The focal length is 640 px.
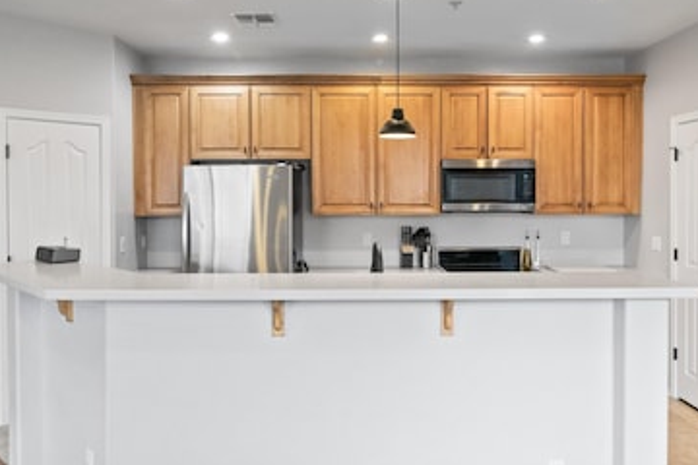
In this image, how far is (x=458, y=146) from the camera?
522 cm

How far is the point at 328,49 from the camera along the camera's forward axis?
16.9 feet

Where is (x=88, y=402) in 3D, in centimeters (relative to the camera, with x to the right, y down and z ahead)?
(-115, 75, 288)

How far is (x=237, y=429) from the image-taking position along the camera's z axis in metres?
2.73

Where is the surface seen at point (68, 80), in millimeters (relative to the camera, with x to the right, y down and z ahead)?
(-2000, -1091, 4521)

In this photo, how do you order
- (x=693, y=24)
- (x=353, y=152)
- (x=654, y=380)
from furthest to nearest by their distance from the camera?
(x=353, y=152)
(x=693, y=24)
(x=654, y=380)

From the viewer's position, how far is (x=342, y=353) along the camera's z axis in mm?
2709

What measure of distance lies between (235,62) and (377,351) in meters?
3.57

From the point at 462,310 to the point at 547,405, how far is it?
53cm

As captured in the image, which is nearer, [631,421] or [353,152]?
[631,421]

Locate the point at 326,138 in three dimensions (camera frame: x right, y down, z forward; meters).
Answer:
(-0.18, -0.78, 5.20)

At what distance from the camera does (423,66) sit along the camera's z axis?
549 cm

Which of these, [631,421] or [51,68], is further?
[51,68]

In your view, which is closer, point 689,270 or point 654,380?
point 654,380

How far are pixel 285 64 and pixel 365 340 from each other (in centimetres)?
345

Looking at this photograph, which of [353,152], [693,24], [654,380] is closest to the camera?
[654,380]

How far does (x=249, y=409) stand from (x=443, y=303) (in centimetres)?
93

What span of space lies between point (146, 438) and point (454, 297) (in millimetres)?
1416

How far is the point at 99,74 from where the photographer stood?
468cm

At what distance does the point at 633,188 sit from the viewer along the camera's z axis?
5.24 m

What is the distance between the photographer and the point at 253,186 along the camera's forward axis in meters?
4.86

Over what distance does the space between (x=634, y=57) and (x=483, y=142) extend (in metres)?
1.53

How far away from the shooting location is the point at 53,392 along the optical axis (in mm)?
3190
